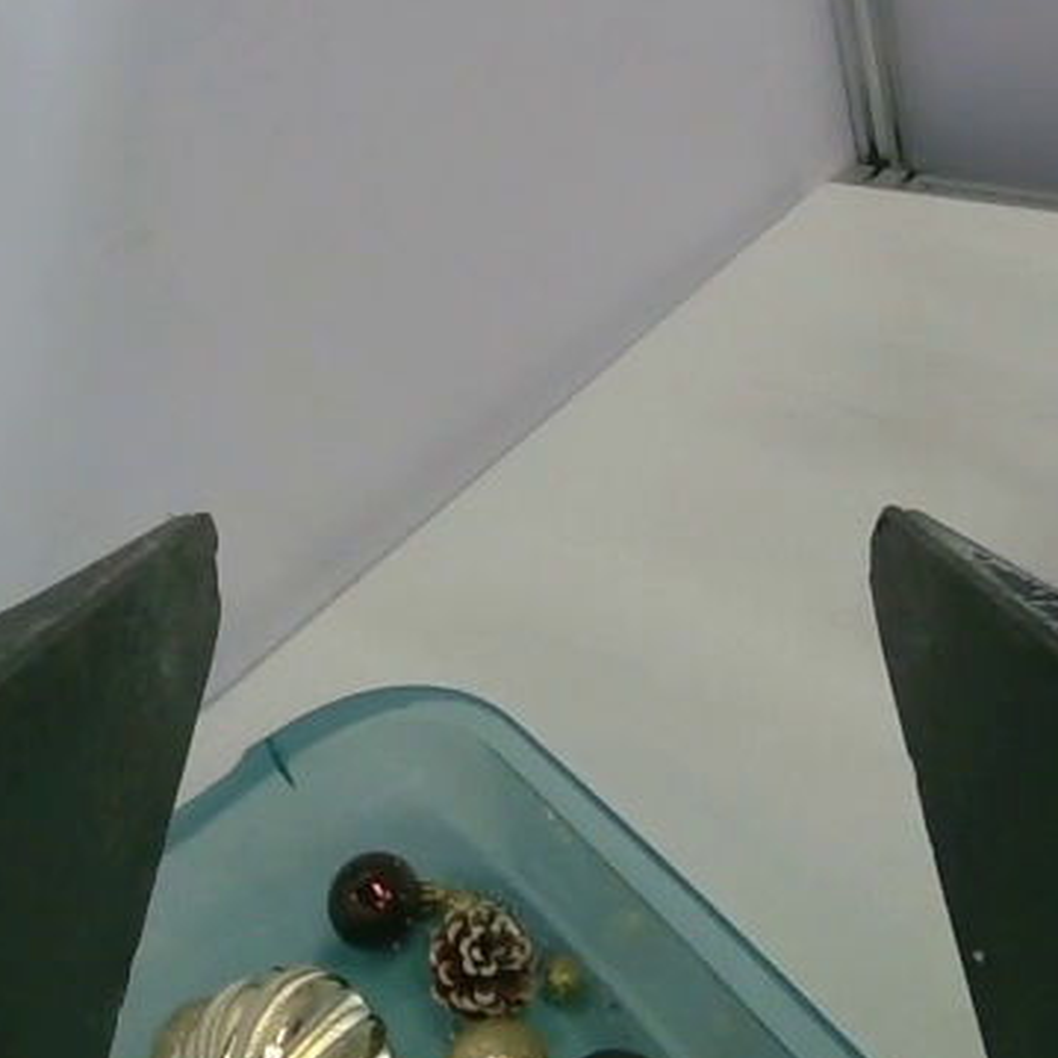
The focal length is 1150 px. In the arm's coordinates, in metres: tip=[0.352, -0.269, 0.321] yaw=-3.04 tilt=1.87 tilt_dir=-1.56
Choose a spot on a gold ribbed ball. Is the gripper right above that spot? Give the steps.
Gold ribbed ball: pixel (278, 1044)
Where the gripper would land: below the image
Gap right in the image ≈ -0.170 m
Gap up in the image ≈ 0.081 m
Image right, in the arm's axes = (cos(yaw), sin(yaw)) = (cos(-3.04), sin(-3.04)) = (-0.995, -0.101)
Image up, in the arm's axes = (-sin(yaw), cos(yaw)) = (0.101, -0.995)
Move = gap right · image right + gap up · image up = -0.170 · (-0.995, -0.101) + 0.081 · (0.101, -0.995) = (0.177, -0.063) m
Goal = tip + move = (0.352, -0.269) + (0.177, -0.063) = (0.529, -0.332) m
Length of the move = √(0.177² + (-0.063)²) = 0.188 m
Lined up (within 0.02 m)? 0.188 ≥ 0.02, so no
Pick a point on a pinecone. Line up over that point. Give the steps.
Pinecone: pixel (481, 956)
Where the gripper would land: below the image
Gap right in the image ≈ -0.115 m
Gap up in the image ≈ 0.120 m
Image right, in the arm's axes = (cos(yaw), sin(yaw)) = (cos(-3.04), sin(-3.04)) = (-0.995, -0.101)
Image up, in the arm's axes = (-sin(yaw), cos(yaw)) = (0.101, -0.995)
Move = gap right · image right + gap up · image up = -0.115 · (-0.995, -0.101) + 0.120 · (0.101, -0.995) = (0.127, -0.108) m
Goal = tip + move = (0.352, -0.269) + (0.127, -0.108) = (0.479, -0.377) m
Length of the move = √(0.127² + (-0.108)²) = 0.167 m
Already lined up (within 0.02 m)? 0.167 ≥ 0.02, so no
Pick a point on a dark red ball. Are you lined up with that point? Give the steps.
Dark red ball: pixel (378, 897)
Where the gripper would land: below the image
Gap right in the image ≈ -0.160 m
Gap up in the image ≈ 0.154 m
Image right, in the arm's axes = (cos(yaw), sin(yaw)) = (cos(-3.04), sin(-3.04)) = (-0.995, -0.101)
Image up, in the arm's axes = (-sin(yaw), cos(yaw)) = (0.101, -0.995)
Move = gap right · image right + gap up · image up = -0.160 · (-0.995, -0.101) + 0.154 · (0.101, -0.995) = (0.175, -0.137) m
Goal = tip + move = (0.352, -0.269) + (0.175, -0.137) = (0.527, -0.406) m
Length of the move = √(0.175² + (-0.137)²) = 0.222 m
Lined up (within 0.02 m)? 0.222 ≥ 0.02, so no
